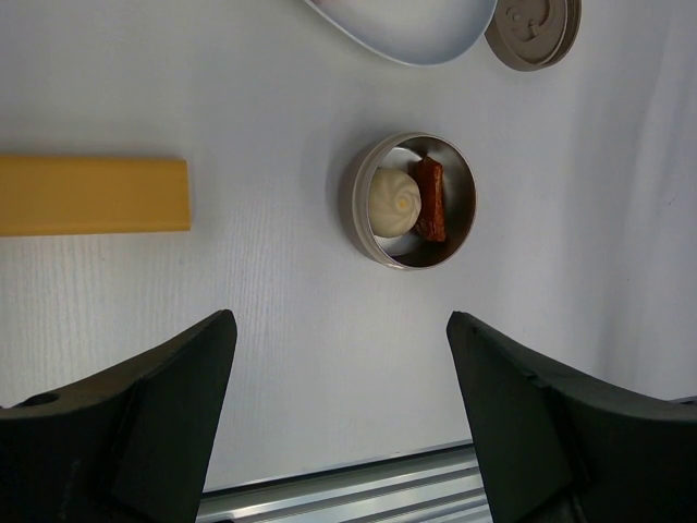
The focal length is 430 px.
Question: Check whether the distance from the camera to the tin at (358,207) exceeds 7 inches. Answer yes or no.
Answer: yes

Question: Which is farther out, the sausage at (429,199) or point (133,78)?
Answer: Probably the sausage at (429,199).

Question: what's the real distance the ball at (395,201) to the sausage at (429,199)
[inches]
Answer: ~1.6 inches

Question: the camera and the ball at (395,201) less than 9 inches apart? Answer yes or no.
Answer: no

Question: Can you see whether point (381,388) or point (596,451) is farther from the camera?
Answer: It's point (381,388).

